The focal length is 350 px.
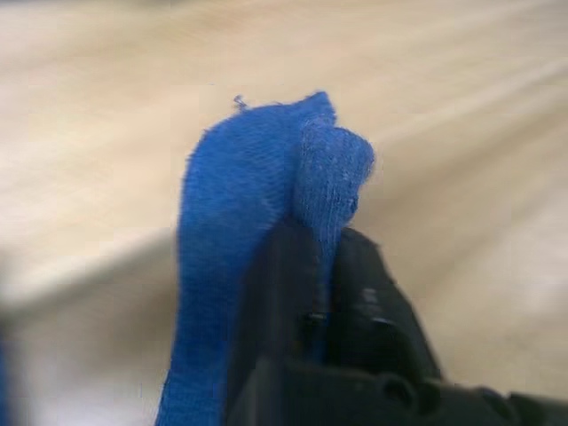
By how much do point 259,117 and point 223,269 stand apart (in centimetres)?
5.1

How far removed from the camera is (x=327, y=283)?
0.244 feet

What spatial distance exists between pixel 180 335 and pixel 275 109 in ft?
0.249

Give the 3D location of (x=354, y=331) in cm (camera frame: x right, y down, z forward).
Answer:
(1.3, 2.1, 6.3)

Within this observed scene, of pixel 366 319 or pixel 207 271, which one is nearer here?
pixel 366 319

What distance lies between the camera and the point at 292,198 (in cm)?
9.5

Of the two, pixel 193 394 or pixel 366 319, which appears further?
pixel 193 394

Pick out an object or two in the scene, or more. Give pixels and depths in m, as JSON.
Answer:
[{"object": "blue sock", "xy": [256, 204], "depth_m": 0.098}]

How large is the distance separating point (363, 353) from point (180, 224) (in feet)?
0.205

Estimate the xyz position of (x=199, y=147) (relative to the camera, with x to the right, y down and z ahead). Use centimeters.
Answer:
(-2.7, -2.1, 11.3)

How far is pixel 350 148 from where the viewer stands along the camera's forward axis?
92 mm

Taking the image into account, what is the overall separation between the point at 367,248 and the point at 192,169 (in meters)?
0.061

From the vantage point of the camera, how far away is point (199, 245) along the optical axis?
9.8 centimetres

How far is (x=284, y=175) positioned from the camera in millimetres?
99

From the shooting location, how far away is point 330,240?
81 mm

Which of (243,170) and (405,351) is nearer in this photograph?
(405,351)

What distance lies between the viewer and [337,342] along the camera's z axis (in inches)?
2.59

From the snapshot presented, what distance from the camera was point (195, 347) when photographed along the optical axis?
91 mm
